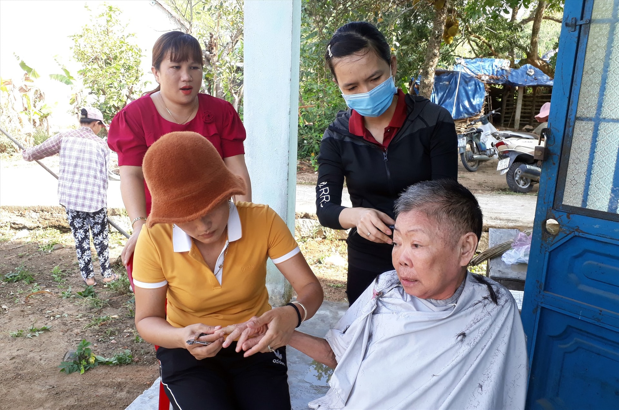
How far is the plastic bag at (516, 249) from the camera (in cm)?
302.9
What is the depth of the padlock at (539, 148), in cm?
216.6
